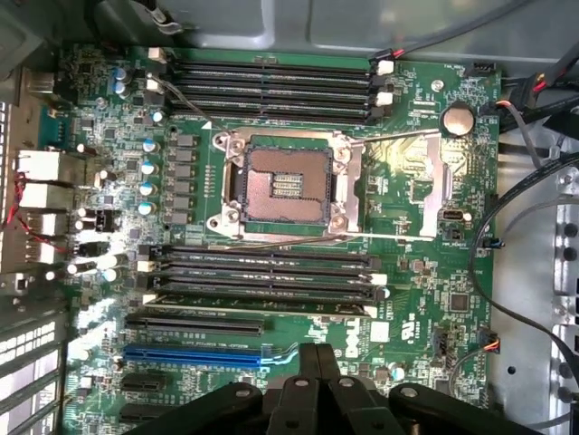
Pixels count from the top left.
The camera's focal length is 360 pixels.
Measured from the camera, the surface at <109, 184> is 24 cm away.
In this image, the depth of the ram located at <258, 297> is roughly 24 cm.
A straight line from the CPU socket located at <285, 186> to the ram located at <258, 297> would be 8 cm long.
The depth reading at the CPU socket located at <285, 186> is 24 cm.
